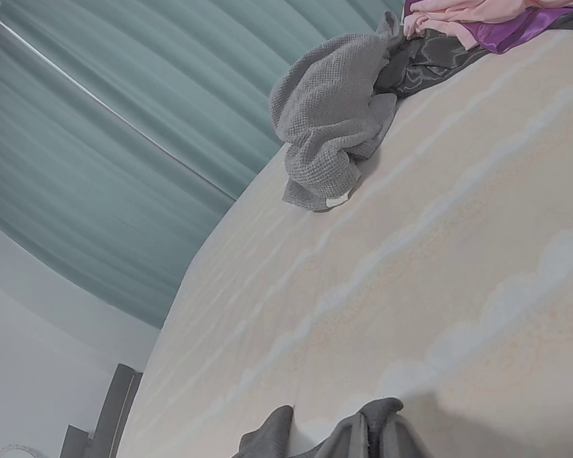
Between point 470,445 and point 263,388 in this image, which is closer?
point 470,445

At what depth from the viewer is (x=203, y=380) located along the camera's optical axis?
0.296 meters

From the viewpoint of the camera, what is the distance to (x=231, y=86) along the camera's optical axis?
1.325 meters

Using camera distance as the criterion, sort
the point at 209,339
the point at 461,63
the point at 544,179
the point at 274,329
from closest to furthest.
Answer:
the point at 544,179
the point at 274,329
the point at 461,63
the point at 209,339

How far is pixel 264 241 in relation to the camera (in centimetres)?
39.1

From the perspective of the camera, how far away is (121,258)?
213.6 cm

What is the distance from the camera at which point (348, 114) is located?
286mm

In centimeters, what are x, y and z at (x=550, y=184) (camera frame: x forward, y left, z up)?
(8.1, -11.2, 2.6)

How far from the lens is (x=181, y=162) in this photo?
1.595 meters

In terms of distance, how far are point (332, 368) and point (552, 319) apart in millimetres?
110

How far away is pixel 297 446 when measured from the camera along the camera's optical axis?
4.56 inches

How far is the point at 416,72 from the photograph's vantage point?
0.284 meters

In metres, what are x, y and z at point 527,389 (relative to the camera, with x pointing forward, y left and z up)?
(0.049, -0.071, -0.047)

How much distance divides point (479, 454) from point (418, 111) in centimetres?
29.0

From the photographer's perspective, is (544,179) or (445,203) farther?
(445,203)

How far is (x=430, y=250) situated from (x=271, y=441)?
5.43 inches

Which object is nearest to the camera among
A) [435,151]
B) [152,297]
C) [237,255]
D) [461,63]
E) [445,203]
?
[445,203]

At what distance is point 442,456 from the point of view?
0.058 m

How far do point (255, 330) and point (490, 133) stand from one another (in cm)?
24.9

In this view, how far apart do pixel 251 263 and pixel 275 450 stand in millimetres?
279

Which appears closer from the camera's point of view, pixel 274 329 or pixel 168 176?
pixel 274 329

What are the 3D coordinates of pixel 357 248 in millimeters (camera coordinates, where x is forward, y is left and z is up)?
(182, -49, -13)

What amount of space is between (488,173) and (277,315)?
18.9 centimetres
